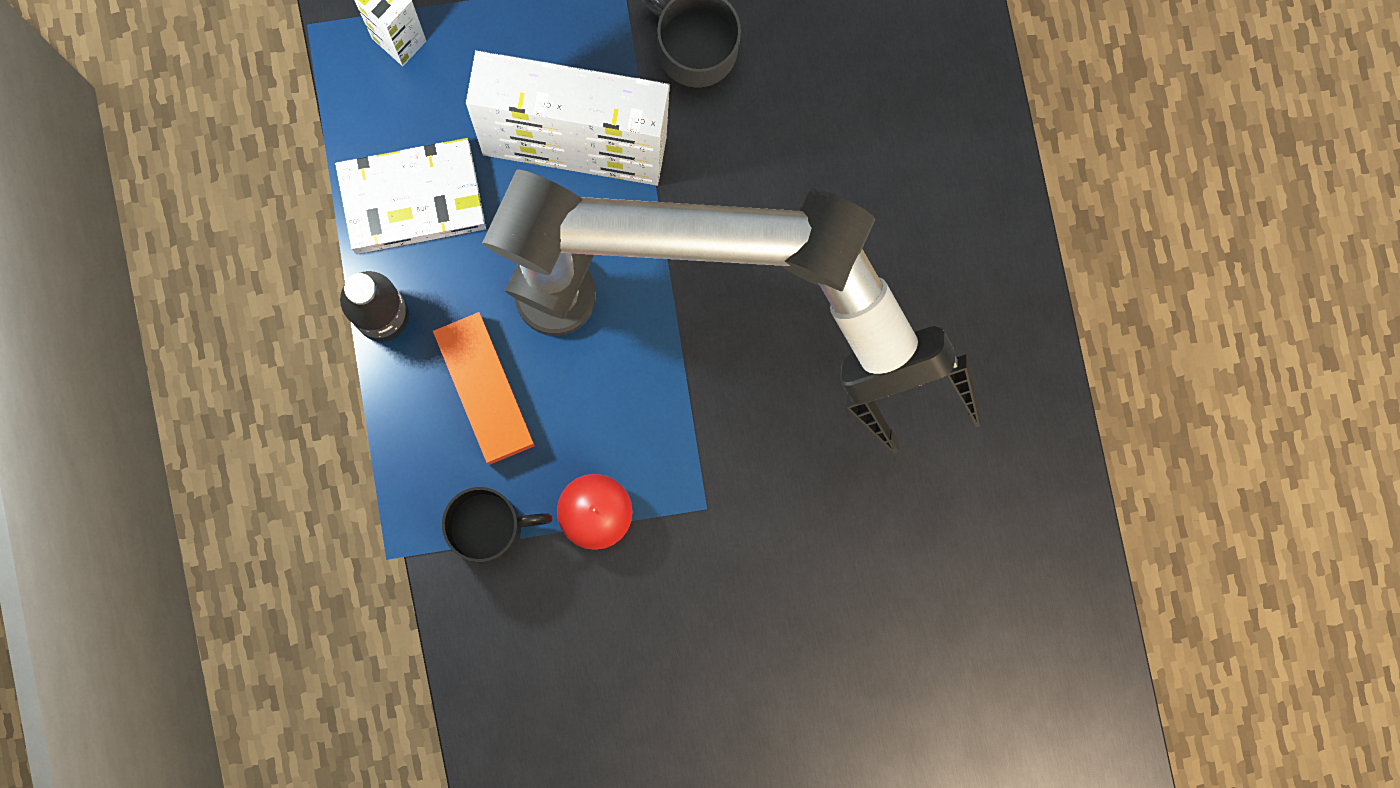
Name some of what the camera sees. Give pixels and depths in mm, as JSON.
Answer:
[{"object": "box", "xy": [410, 196], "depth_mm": 2852}, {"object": "bottle", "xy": [374, 306], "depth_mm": 2706}]

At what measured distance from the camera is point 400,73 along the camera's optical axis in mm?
2908

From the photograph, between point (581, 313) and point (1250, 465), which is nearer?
point (581, 313)

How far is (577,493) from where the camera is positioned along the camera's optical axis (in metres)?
2.803

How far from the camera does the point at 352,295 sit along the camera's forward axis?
2653 millimetres

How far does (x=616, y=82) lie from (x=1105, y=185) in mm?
1208

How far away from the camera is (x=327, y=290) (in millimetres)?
3597

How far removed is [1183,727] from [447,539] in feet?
4.158

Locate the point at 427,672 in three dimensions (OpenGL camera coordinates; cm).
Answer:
(-29.7, -30.4, -285.4)

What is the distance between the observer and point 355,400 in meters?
3.585

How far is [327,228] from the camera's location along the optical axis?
3.605m

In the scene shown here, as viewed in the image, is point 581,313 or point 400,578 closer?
point 581,313

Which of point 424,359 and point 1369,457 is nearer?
point 424,359

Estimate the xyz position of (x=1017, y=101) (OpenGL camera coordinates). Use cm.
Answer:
(35.5, 32.7, -292.4)

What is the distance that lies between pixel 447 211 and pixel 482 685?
0.518m

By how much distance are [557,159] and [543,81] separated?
0.781 ft

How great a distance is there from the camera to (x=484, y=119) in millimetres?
2682

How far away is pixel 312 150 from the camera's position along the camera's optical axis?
3.614m
